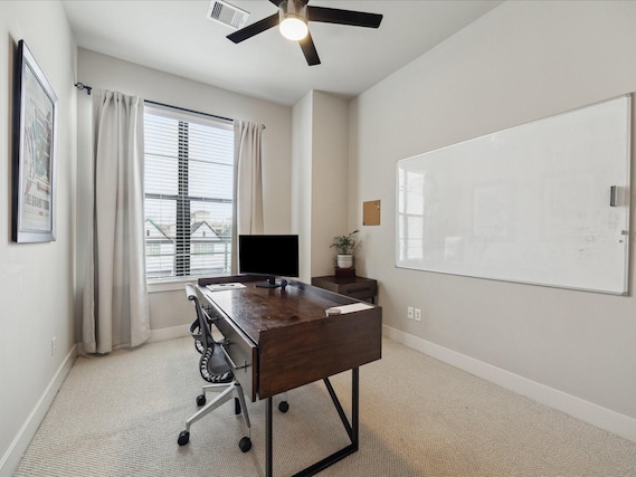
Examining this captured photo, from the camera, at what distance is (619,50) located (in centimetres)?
165

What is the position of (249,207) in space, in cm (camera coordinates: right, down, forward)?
(-87, -40, 368)

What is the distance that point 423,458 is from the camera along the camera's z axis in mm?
1526

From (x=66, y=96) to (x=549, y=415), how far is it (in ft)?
14.8

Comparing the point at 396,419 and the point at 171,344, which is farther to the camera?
the point at 171,344

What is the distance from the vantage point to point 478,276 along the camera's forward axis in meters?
2.40

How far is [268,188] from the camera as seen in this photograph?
3.96 metres

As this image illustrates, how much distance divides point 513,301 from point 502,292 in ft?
0.33

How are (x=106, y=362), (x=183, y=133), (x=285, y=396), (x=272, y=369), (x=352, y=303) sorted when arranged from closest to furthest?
(x=272, y=369)
(x=352, y=303)
(x=285, y=396)
(x=106, y=362)
(x=183, y=133)

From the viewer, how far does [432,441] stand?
1.65 m

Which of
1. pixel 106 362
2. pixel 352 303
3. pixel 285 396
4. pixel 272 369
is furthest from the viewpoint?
pixel 106 362

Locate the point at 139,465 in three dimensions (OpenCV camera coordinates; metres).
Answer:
(-0.93, 1.19, 1.53)

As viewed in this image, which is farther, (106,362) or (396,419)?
(106,362)

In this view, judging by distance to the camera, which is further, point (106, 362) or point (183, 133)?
point (183, 133)

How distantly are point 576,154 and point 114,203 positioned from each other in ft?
12.9

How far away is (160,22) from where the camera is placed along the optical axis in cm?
254

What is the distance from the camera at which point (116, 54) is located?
302 cm

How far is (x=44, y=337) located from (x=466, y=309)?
10.6ft

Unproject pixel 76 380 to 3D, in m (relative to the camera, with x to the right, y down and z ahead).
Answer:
(-1.97, 1.16, 2.40)

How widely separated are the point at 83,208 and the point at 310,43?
8.91ft

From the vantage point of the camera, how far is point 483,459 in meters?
1.51

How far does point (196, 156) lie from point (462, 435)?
3.72 meters

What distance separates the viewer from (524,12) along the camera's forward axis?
6.81 feet
